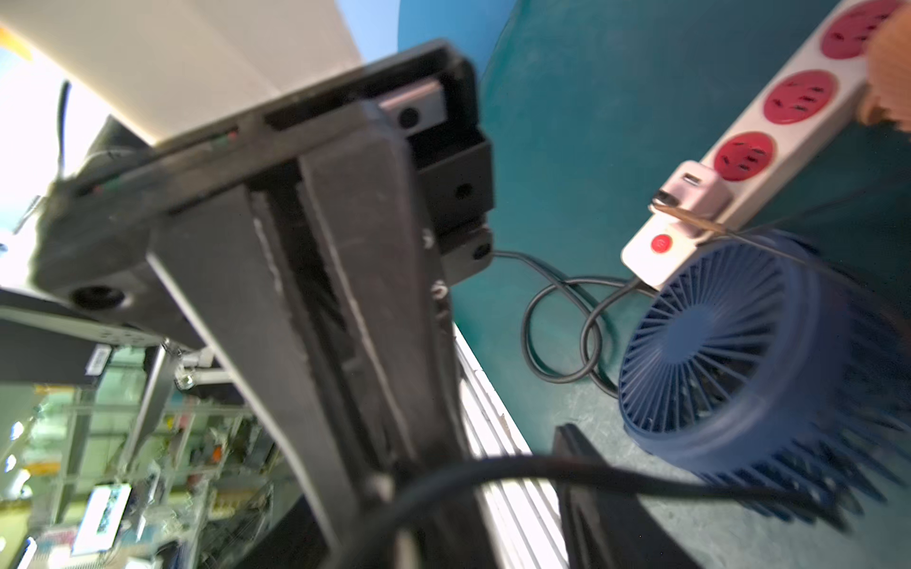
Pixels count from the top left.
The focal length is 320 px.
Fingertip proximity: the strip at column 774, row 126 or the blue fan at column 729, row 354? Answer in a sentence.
Between the strip at column 774, row 126 and the blue fan at column 729, row 354, my fingertips are closest to the blue fan.

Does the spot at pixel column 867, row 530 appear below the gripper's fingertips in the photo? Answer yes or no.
Yes.

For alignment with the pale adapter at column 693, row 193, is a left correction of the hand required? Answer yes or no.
no

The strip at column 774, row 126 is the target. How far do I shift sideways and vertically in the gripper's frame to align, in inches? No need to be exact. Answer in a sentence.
The alignment correction needed for the strip at column 774, row 126 in the end effector's frame is 9 inches to the right and 3 inches up.

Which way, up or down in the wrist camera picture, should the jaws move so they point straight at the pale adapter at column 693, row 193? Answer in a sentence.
To line up on the pale adapter at column 693, row 193, the camera view shows the gripper should go up.

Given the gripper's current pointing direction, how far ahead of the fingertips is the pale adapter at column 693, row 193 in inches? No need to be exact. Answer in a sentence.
For the fingertips to be even with the pale adapter at column 693, row 193, the arm must advance 6 inches.

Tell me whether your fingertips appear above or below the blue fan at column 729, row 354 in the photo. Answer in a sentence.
In the photo, the fingertips are below the blue fan at column 729, row 354.

